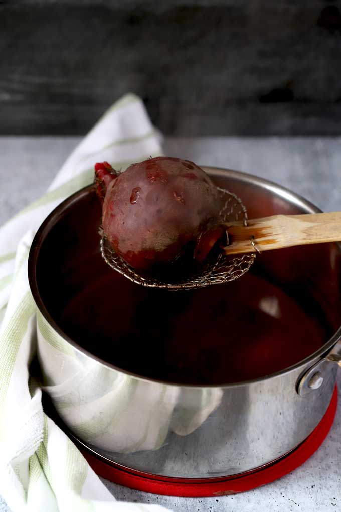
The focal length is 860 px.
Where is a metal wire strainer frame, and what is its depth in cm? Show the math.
Location: (209, 270)
Endpoints: (120, 273), (255, 253)
Span in pixels = √((255 − 120)² + (273 − 253)²) = 136 px
Actual span ≈ 9.1 cm
Depth = focal length × actual span ÷ span in pixels = 860 × 9.1 ÷ 136 = 57.5 cm
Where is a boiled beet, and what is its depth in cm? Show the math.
Location: (157, 210)
Endpoints: (103, 207), (217, 213)
Span in pixels = √((217 − 103)² + (213 − 207)²) = 114 px
Actual span ≈ 7.1 cm
Depth = focal length × actual span ÷ span in pixels = 860 × 7.1 ÷ 114 = 53.6 cm
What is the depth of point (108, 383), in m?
0.489
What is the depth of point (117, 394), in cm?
49.2
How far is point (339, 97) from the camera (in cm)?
84.3
